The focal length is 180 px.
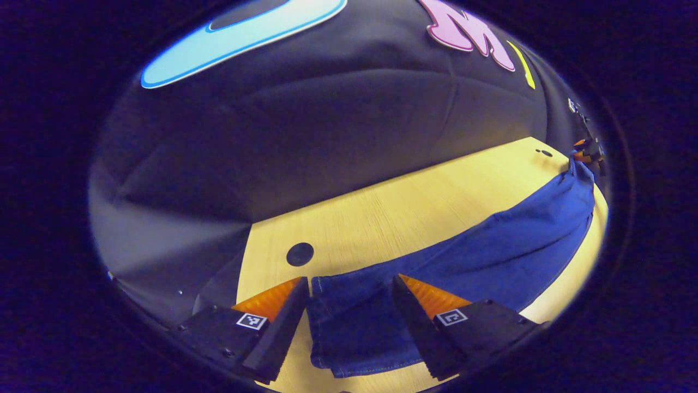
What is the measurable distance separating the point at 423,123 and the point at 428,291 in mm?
296

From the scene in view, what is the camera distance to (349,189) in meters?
0.366

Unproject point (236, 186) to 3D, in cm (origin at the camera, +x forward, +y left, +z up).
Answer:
(27.1, 20.4, 2.6)

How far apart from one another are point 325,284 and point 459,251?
19.6 cm

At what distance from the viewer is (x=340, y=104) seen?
21.0cm

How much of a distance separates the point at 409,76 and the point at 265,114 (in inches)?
8.60

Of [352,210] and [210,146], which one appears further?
[352,210]

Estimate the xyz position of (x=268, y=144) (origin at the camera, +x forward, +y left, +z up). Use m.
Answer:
(0.229, 0.119, 0.094)

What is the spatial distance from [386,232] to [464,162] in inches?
13.02

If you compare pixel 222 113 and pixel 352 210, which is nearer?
pixel 222 113

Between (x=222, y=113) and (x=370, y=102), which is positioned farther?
(x=370, y=102)

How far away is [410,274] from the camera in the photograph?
19.7 cm

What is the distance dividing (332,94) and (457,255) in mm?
302

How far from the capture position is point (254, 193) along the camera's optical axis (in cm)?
29.7

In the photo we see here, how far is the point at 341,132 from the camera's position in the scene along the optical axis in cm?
25.0

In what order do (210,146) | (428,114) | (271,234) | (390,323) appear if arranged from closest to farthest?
(390,323) < (210,146) < (428,114) < (271,234)

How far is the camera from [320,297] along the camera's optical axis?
197 millimetres

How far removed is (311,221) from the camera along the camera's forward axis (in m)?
0.334

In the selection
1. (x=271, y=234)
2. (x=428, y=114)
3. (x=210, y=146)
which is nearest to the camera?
(x=210, y=146)

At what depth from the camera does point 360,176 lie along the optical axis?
0.344 m

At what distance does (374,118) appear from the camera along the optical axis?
24.2 cm

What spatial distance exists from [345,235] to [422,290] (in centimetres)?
18.8

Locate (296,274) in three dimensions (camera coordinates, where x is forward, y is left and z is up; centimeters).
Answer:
(24.0, 8.0, -13.2)
